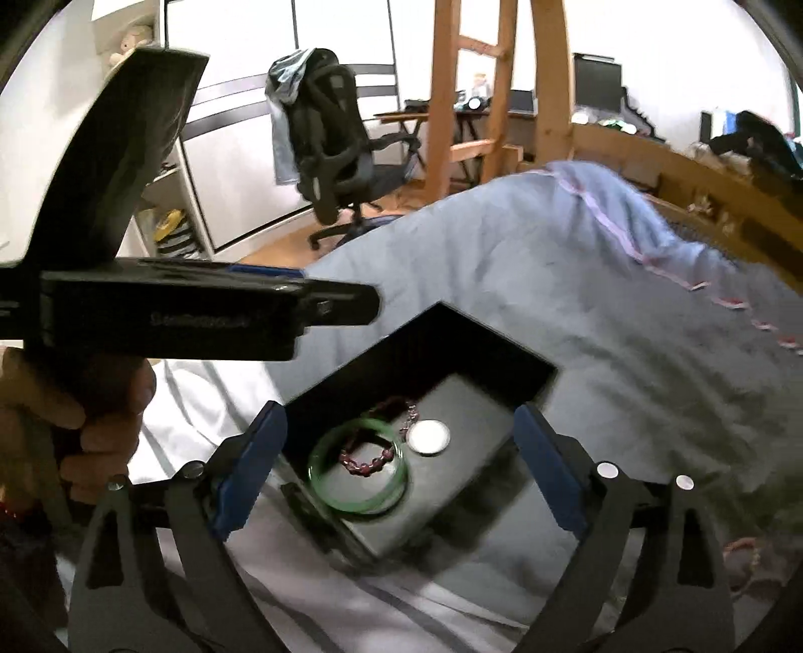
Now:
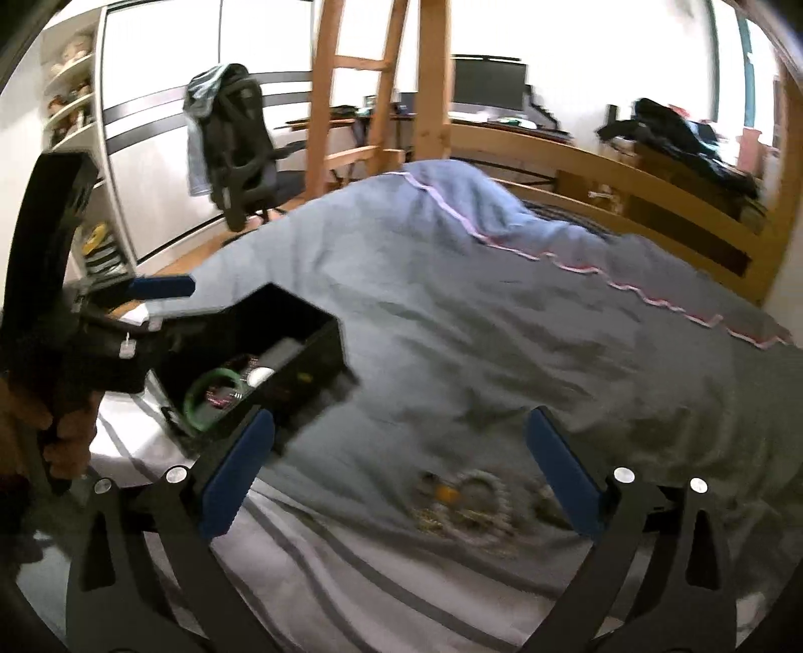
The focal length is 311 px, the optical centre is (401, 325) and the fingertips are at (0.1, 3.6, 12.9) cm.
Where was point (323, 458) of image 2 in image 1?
[529, 552]
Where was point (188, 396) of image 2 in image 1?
[313, 458]
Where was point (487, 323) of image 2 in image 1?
[676, 368]
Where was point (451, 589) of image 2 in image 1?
out of view
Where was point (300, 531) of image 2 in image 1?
[500, 646]
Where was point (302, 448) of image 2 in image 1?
[500, 540]
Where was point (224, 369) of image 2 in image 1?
[367, 420]
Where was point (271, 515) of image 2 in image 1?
[459, 630]
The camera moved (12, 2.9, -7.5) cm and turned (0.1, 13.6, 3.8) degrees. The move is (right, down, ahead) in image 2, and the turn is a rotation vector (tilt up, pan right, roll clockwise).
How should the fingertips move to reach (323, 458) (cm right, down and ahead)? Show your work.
In image 1: (529, 552)
Lens distortion: too large to triangulate
Depth ≈ 24.0 cm
Right of the camera ≈ -6.6 cm
Down from the camera ≈ 11.2 cm
Offset = (right, down, depth) - fingertips = (-6.6, 11.2, 24.0) - (0.1, 3.6, 12.9) = (-6.7, 7.6, 11.1) cm
If I closed now, would that point be between the fingertips? no
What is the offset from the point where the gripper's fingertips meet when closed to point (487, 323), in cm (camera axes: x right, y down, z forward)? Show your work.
In image 1: (676, 368)
Lens distortion: too large to triangulate
Depth ≈ 35.0 cm
Right of the camera ≈ 9.9 cm
Down from the camera ≈ -0.2 cm
Offset = (right, down, depth) - fingertips = (9.9, -0.2, 35.0) - (0.1, 3.6, 12.9) = (9.8, -3.8, 22.1) cm
If I closed now, would that point be between the fingertips? no
